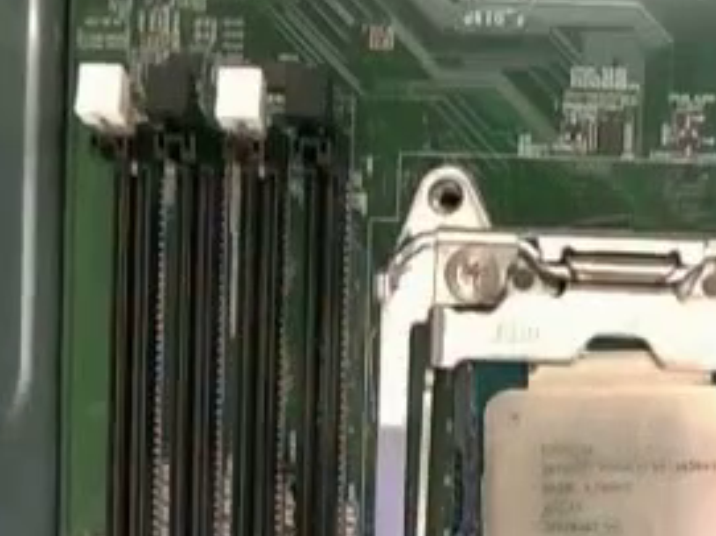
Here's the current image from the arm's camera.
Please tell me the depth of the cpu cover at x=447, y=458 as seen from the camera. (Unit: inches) ~6.5 inches
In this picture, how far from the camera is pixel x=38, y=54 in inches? ~6.9 inches
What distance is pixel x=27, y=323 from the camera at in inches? ~6.9 inches
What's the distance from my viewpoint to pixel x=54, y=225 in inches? ~7.0 inches
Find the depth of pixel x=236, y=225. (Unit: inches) ~6.8 inches
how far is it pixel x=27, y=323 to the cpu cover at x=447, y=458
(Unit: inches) ~2.7 inches
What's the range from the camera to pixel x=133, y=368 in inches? ~6.9 inches
